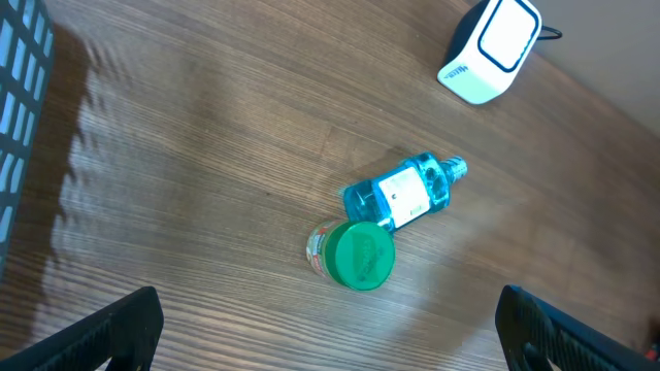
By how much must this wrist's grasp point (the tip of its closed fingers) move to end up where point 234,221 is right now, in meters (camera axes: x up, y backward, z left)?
(-0.003, -0.259, 0.101)

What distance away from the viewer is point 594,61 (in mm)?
564

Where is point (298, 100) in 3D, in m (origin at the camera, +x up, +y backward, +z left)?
(0.101, -0.394, 0.038)

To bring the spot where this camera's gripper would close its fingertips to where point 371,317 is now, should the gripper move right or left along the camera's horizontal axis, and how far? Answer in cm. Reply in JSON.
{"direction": "right", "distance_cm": 5.1}

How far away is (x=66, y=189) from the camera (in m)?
0.30

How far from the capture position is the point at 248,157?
365 mm

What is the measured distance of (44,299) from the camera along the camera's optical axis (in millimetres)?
287

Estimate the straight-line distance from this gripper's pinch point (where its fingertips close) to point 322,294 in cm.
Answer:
30.3

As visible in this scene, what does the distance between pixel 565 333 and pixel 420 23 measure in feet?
1.62

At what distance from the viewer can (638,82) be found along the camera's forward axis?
1.904ft

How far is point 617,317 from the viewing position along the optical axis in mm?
591

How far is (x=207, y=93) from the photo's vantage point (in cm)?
35.5

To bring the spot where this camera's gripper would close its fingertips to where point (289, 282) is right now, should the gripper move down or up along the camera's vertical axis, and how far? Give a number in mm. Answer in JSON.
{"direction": "down", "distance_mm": 74}

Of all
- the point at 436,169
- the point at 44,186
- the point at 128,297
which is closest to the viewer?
the point at 128,297

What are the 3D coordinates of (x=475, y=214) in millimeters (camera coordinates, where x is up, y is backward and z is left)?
(-42, -484, -210)

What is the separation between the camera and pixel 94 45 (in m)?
0.32

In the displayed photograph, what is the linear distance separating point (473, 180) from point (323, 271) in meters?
0.28

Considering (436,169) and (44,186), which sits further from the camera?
(436,169)

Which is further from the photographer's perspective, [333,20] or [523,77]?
[523,77]

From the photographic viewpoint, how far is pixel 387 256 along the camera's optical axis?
1.062 feet

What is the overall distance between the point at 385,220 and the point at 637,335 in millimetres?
597

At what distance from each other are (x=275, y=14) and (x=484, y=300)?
472mm

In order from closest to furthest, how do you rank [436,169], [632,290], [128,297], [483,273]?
[128,297] → [436,169] → [483,273] → [632,290]

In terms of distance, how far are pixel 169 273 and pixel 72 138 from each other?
15.4 cm

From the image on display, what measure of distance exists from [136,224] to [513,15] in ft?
1.66

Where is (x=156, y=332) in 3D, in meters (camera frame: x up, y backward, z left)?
(-0.041, -0.094, 0.049)
